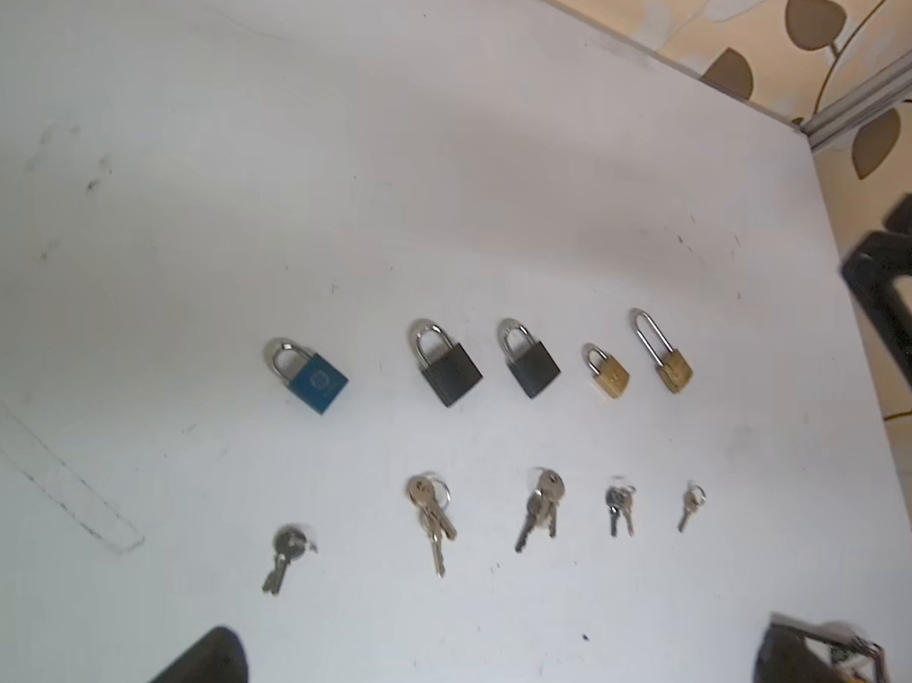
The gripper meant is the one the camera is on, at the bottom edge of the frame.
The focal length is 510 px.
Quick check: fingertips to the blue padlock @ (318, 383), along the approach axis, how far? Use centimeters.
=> Around 19.5 cm.
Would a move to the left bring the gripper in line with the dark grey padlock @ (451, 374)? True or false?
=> True.
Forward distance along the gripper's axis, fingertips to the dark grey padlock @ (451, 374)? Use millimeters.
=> Around 235 mm.
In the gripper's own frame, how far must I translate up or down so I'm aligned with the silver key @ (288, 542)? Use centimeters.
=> 10.8 cm down.
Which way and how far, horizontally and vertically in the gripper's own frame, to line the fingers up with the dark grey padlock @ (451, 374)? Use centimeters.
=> 3.0 cm to the left and 6.5 cm down.
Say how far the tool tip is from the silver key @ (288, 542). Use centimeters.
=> Around 20.9 cm.
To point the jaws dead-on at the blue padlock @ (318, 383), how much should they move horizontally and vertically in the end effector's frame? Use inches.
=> 4.0 in to the left and 1.9 in down.
